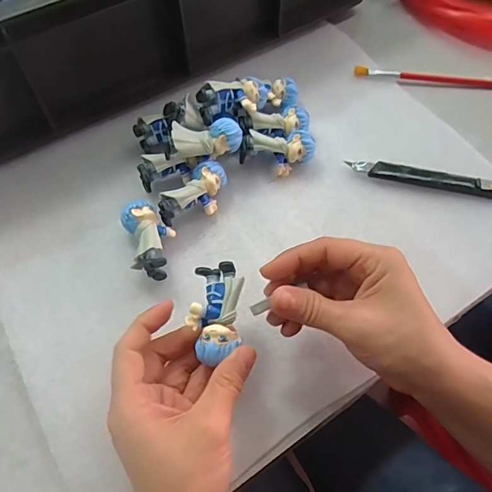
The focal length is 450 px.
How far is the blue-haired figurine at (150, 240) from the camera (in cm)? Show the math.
Edges: (142, 200), (160, 281)
Actual size ≈ 6.3 cm
Apparent size = √((160 - 142)² + (281 - 200)²) = 83 px
Distance from the camera = focal length × actual size / apparent size = 450 × 6.3 / 83 = 34.2 cm
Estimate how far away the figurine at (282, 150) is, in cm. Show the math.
Edges: (239, 151), (314, 151)
Actual size ≈ 6.4 cm
Apparent size = 314 - 239 = 75 px
Distance from the camera = focal length × actual size / apparent size = 450 × 6.4 / 75 = 38.4 cm
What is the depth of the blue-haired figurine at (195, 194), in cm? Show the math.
Edges: (162, 221), (226, 173)
Actual size ≈ 6.3 cm
Apparent size = √((226 - 162)² + (221 - 173)²) = 80 px
Distance from the camera = focal length × actual size / apparent size = 450 × 6.3 / 80 = 35.4 cm
